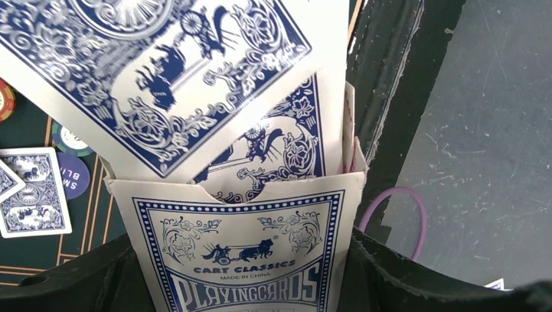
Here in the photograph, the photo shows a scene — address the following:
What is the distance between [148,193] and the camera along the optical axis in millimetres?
80

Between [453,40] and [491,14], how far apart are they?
5.4 centimetres

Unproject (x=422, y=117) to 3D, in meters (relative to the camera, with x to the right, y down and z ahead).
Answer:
(0.168, -0.044, 0.383)

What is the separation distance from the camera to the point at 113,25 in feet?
0.230

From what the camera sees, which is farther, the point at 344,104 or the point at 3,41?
the point at 344,104

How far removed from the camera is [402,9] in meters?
0.345

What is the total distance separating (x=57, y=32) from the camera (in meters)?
0.068

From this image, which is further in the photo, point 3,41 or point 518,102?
point 518,102

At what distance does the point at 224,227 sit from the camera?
0.277ft

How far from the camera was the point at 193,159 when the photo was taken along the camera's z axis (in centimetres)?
8.5

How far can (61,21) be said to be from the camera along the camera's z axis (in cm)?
6.8

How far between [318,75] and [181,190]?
0.045 m

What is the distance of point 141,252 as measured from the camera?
0.091m

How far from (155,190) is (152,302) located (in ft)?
0.158

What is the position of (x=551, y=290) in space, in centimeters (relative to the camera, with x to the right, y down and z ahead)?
(3.0, 1.5, 3.6)

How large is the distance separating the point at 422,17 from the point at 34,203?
0.431 metres

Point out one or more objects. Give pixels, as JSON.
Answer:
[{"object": "open blue-and-white card box", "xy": [245, 268]}]
